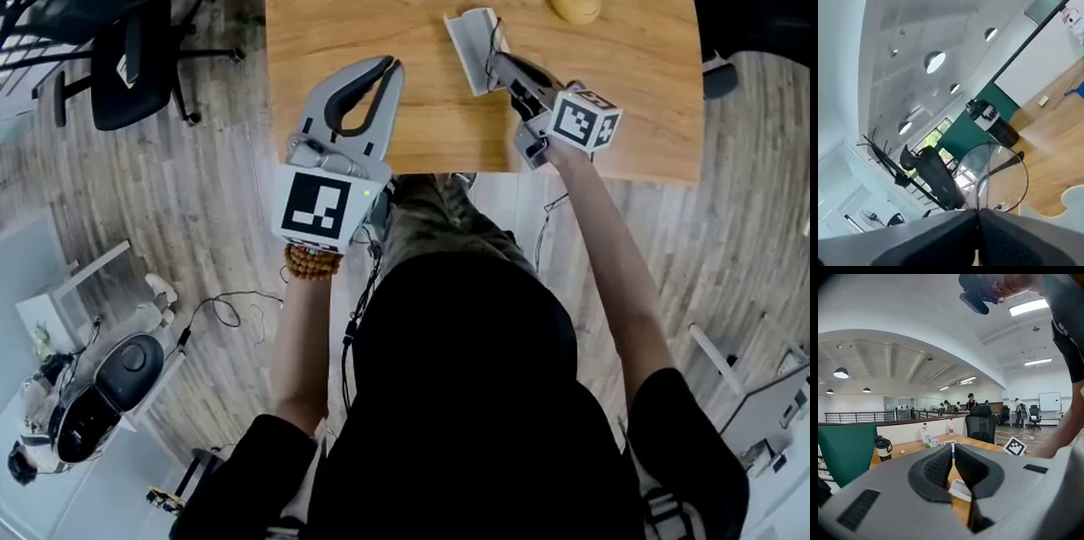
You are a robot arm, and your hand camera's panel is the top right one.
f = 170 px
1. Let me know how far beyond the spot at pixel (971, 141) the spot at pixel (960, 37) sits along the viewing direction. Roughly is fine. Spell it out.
thirteen feet
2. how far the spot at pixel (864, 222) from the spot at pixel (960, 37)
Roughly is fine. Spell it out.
nineteen feet
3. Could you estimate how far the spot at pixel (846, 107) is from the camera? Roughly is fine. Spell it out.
eight feet
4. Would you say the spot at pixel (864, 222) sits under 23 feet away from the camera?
yes
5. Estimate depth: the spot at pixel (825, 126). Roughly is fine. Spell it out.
ten feet
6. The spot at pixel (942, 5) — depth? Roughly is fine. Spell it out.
eleven feet
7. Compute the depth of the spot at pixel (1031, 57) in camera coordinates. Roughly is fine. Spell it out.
two feet
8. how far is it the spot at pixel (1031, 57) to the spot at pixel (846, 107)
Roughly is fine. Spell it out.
nine feet
